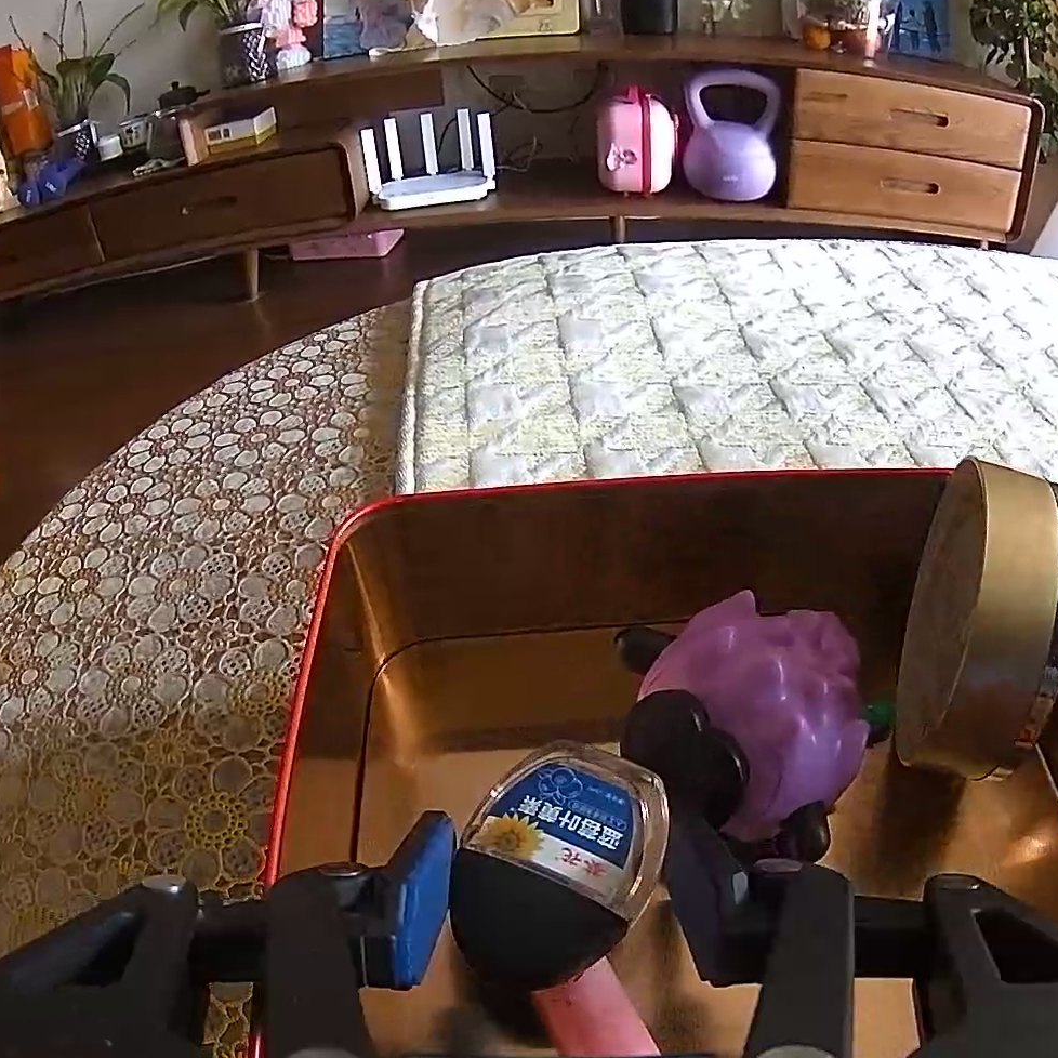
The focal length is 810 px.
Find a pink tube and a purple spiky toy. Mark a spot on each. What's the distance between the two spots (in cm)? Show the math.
Pink tube: at (589, 1016), depth ≈ 14.4 cm
Purple spiky toy: at (775, 679), depth ≈ 16.0 cm
Gap across the image ≈ 7.4 cm
Depth gap = 16.0 − 14.4 = 1.6 cm
Total distance = √(gap across the image² + depth gap²) = √(7.4² + 1.6²) = 7.6 cm
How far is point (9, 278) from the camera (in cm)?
140.1
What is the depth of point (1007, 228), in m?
1.33
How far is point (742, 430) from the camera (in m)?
0.31
